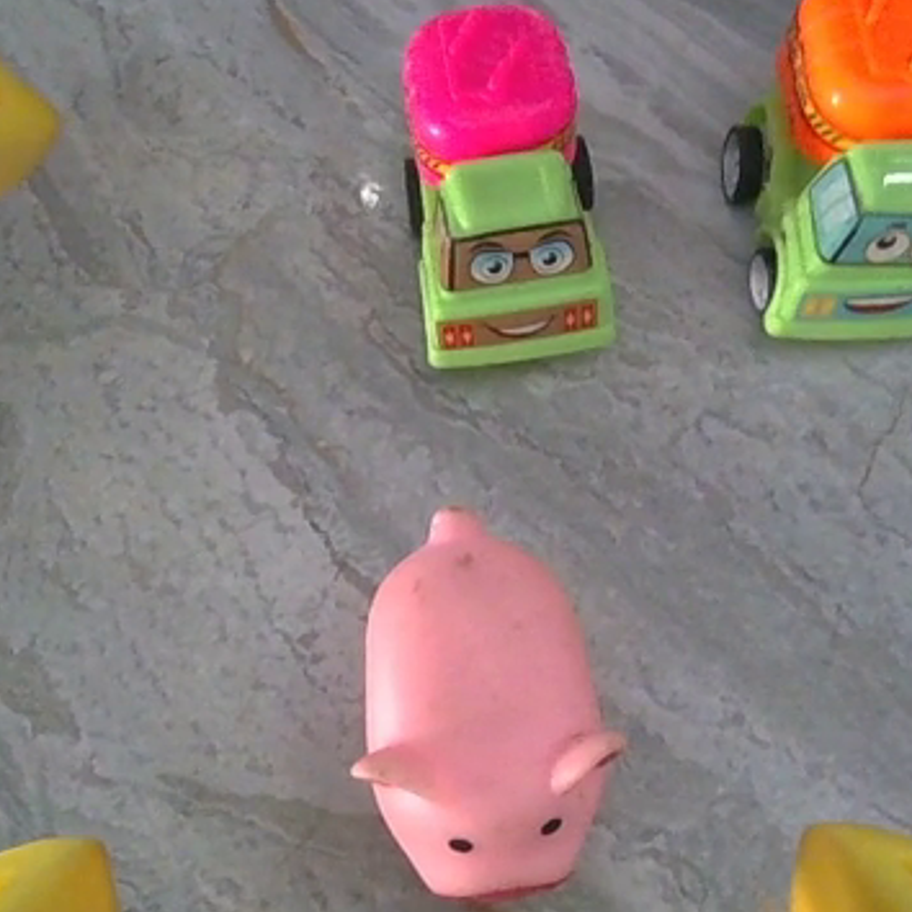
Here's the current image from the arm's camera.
(1) Which object has less sideways clearance from the picture's right border, the orange-topped truck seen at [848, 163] or the pink toy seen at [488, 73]?
Solution: the orange-topped truck
(2) Seen from the reverse side of a transparent slide of this photo, which side of the pink pig is the orange-topped truck on: right or left?
Solution: left
(3) With pixel rows counted downward from the top edge, which has the smaller row number, the orange-topped truck or the pink pig?
Solution: the orange-topped truck
